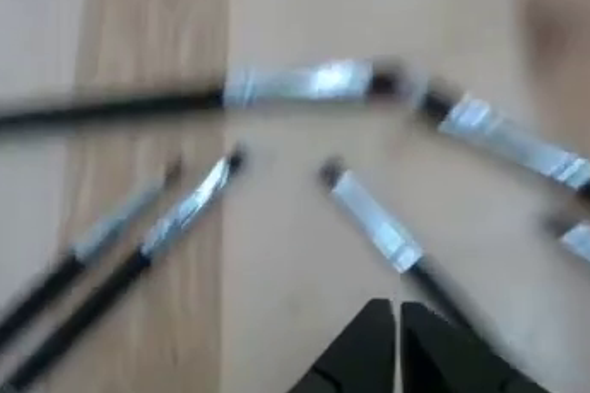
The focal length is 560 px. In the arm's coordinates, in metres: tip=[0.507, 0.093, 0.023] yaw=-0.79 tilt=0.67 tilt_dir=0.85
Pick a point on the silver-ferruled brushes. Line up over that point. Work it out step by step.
Silver-ferruled brushes: pixel (380, 226)
Going straight down, the gripper lands at: (392, 341)
Gap right in the picture ≈ -0.003 m
Gap up in the picture ≈ 0.030 m
Picture right, in the arm's axes = (cos(yaw), sin(yaw)) = (cos(-0.79), sin(-0.79)) = (0.704, -0.710)
Picture up, in the arm's axes = (-sin(yaw), cos(yaw)) = (0.710, 0.704)
Move = gap right × picture right + gap up × picture up = -0.003 × (0.704, -0.710) + 0.030 × (0.710, 0.704) = (0.019, 0.023) m
Target = tip + move = (0.507, 0.093) + (0.019, 0.023) = (0.526, 0.116) m
Distance to move = √(0.019² + 0.023²) = 0.030 m
Lined up before moving (within 0.02 m)? 0.030 ≥ 0.02, so no
